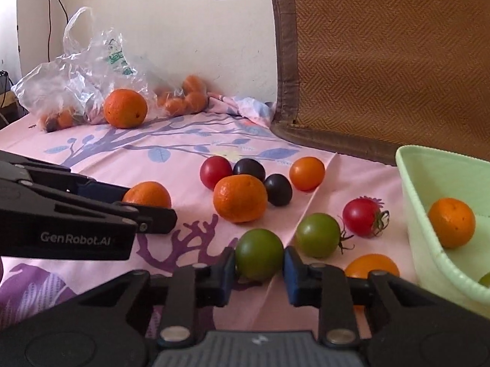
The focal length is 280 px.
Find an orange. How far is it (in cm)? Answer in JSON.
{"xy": [240, 199], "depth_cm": 19.1}
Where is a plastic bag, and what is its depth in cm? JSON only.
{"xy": [67, 91], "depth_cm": 41.0}
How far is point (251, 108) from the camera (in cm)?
43.8
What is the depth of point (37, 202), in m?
0.091
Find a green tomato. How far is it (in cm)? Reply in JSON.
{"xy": [259, 250], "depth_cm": 13.5}
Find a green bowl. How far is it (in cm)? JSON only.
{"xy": [463, 178], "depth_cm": 20.8}
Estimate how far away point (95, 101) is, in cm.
40.7
